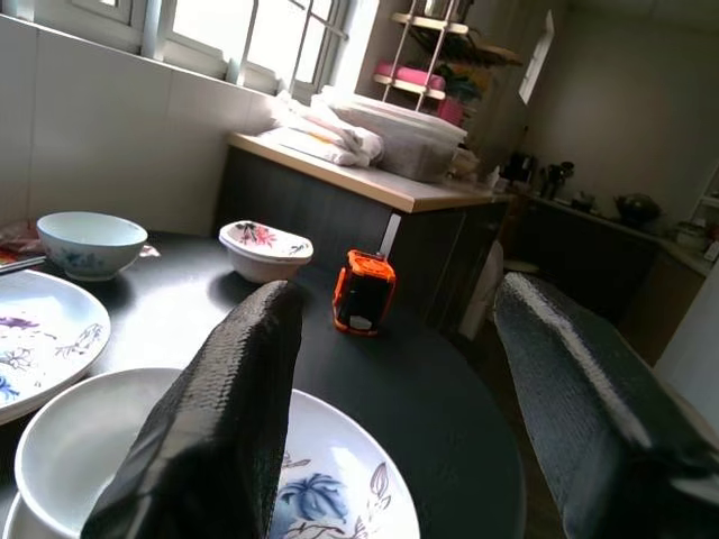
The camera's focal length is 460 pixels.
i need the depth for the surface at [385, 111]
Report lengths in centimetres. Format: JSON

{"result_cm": 95.6}

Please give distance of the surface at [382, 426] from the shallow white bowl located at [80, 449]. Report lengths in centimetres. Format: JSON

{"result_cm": 23.3}

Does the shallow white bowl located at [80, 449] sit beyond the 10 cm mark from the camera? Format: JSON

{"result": true}

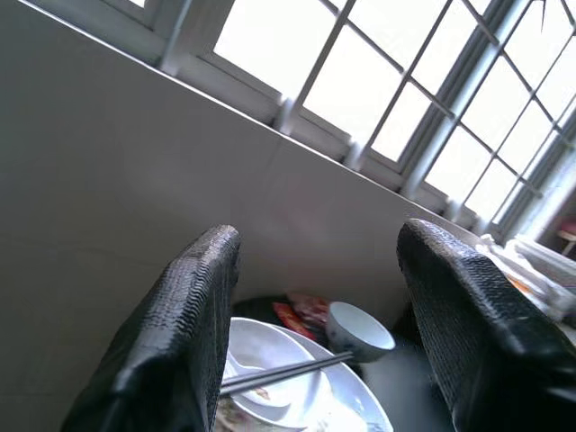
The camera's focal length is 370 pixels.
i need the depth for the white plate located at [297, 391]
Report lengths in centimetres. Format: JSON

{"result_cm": 36.1}

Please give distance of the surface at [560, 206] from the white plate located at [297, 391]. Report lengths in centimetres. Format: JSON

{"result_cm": 107.5}

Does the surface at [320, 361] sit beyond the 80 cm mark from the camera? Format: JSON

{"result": false}

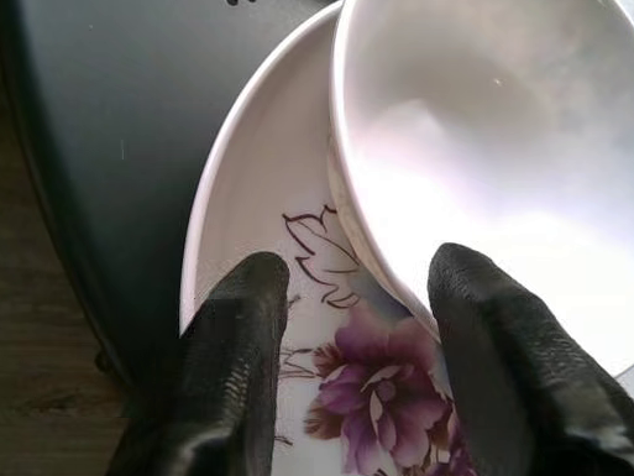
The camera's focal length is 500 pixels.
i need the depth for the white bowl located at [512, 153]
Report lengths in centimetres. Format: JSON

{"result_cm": 17.9}

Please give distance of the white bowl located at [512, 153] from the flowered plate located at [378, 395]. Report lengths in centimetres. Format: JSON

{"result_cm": 9.7}

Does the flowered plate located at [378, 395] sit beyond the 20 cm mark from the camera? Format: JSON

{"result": false}

